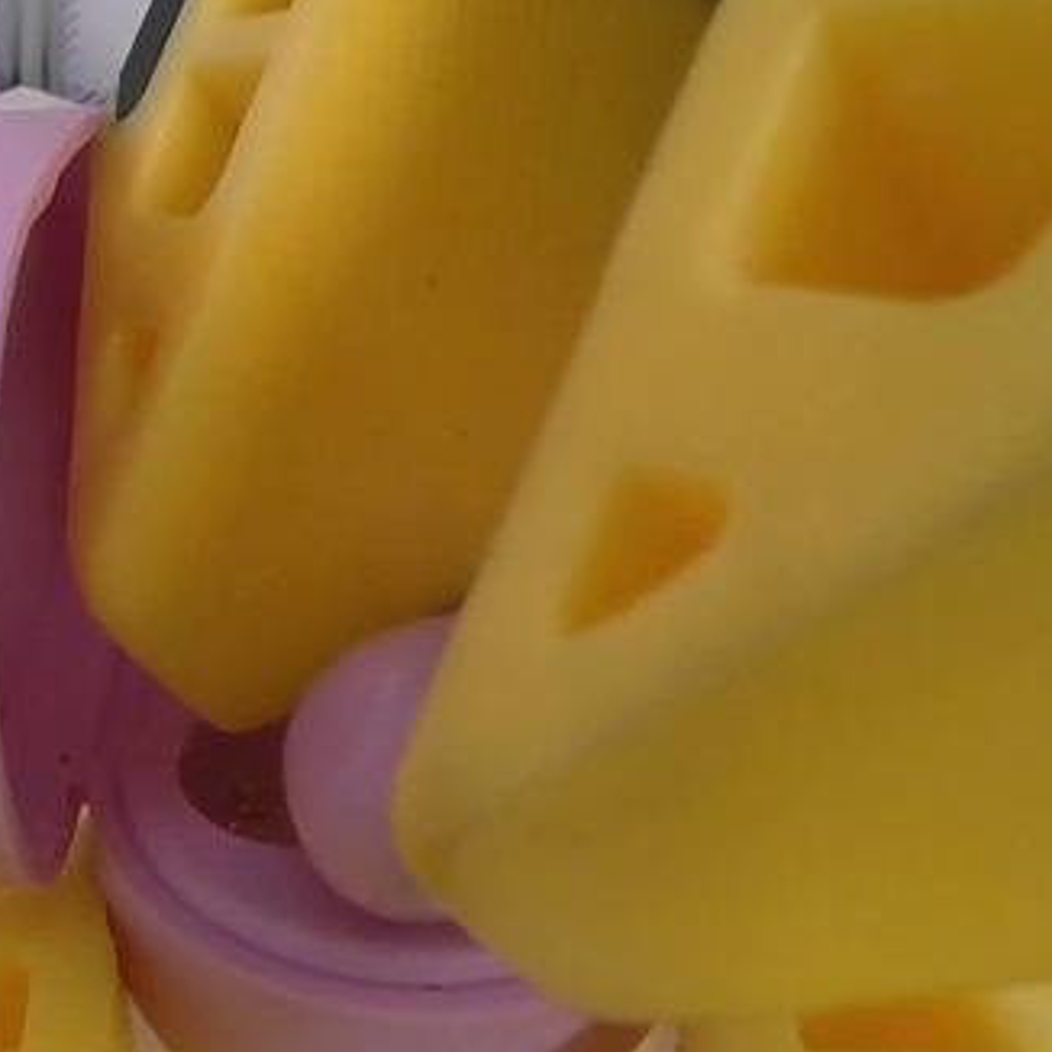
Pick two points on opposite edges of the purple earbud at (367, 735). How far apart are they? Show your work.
Actual size ≈ 1.3 cm
Edge pixels: (362, 903), (370, 642)
Size in the image = sqrt((370 - 362)^2 + (903 - 642)^2) = 261 px
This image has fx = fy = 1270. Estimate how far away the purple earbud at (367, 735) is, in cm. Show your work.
Distance = focal length * actual size / size in the image = 1270 * 1.3 / 261 = 6.3 cm
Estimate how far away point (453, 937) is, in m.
0.06
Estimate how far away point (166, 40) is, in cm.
8.1
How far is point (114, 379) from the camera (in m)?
0.07
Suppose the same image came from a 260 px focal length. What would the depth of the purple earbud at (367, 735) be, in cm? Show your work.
Distance = focal length * actual size / size in the image = 260 * 1.3 / 261 = 1.3 cm
